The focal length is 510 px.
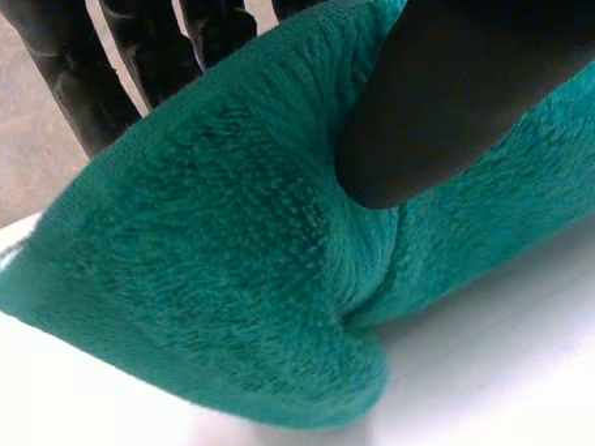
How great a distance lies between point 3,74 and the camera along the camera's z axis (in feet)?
2.001

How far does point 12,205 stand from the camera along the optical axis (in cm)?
66.9

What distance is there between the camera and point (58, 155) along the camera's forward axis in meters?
0.666

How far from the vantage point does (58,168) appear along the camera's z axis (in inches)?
26.48
